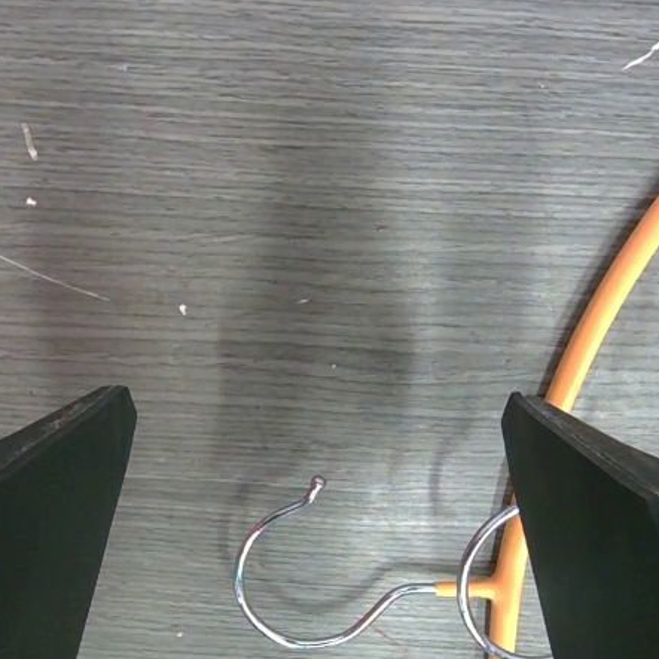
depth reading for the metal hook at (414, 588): 19.8cm
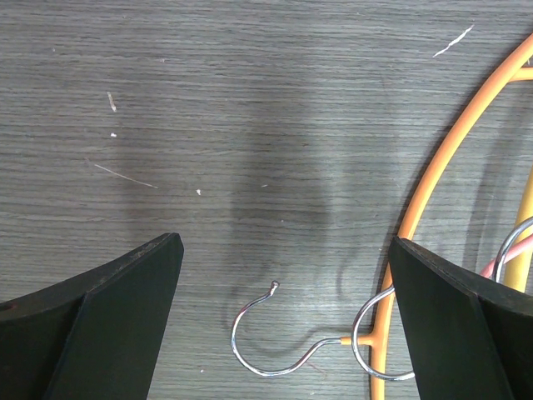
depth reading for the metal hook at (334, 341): 20.4cm
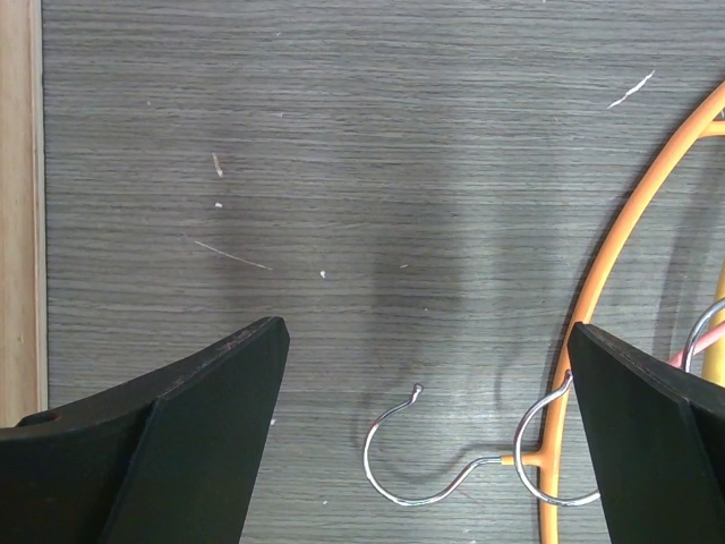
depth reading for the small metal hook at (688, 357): 16.3cm
